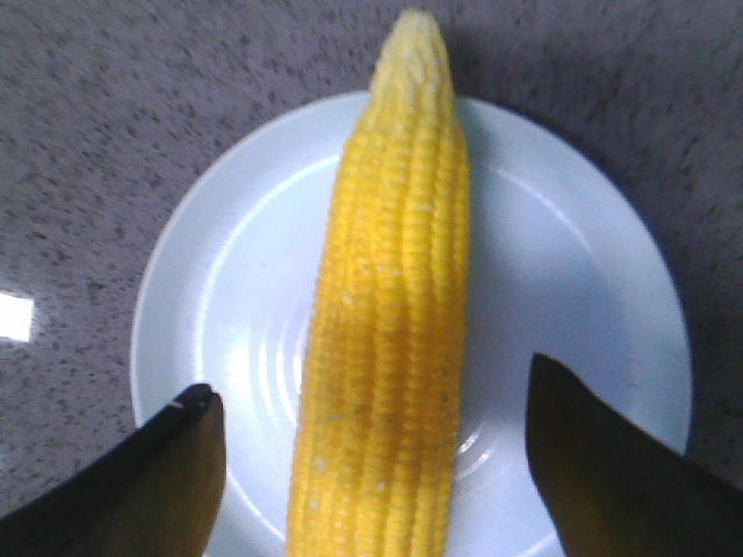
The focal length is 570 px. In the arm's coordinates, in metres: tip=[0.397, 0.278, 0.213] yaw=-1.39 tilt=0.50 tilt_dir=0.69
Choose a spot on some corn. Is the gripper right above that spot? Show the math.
Corn: pixel (375, 446)
Spot straight below the gripper: (421, 390)
Offset right in the image ≈ -0.014 m
Offset up in the image ≈ -0.016 m
Image right, in the arm's axes = (cos(yaw), sin(yaw)) = (cos(-1.39), sin(-1.39)) = (0.180, -0.984)
Image up, in the arm's axes = (-sin(yaw), cos(yaw)) = (0.984, 0.180)
Move = offset right · image right + offset up · image up = -0.014 · (0.180, -0.984) + (-0.016) · (0.984, 0.180) = (-0.018, 0.011) m
Target = tip + move = (0.397, 0.278) + (-0.018, 0.011) = (0.379, 0.289) m
Distance to move = √((-0.018)² + 0.011²) = 0.021 m
Lined up (within 0.02 m)? 0.021 ≥ 0.02, so no
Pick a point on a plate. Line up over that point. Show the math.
Plate: pixel (571, 284)
Spot straight below the gripper: (421, 390)
Offset right in the image ≈ 0.043 m
Offset up in the image ≈ 0.029 m
Image right, in the arm's axes = (cos(yaw), sin(yaw)) = (cos(-1.39), sin(-1.39)) = (0.180, -0.984)
Image up, in the arm's axes = (-sin(yaw), cos(yaw)) = (0.984, 0.180)
Move = offset right · image right + offset up · image up = 0.043 · (0.180, -0.984) + 0.029 · (0.984, 0.180) = (0.036, -0.037) m
Target = tip + move = (0.397, 0.278) + (0.036, -0.037) = (0.433, 0.241) m
Distance to move = √(0.036² + (-0.037)²) = 0.052 m
Already lined up (within 0.02 m)? 0.052 ≥ 0.02, so no
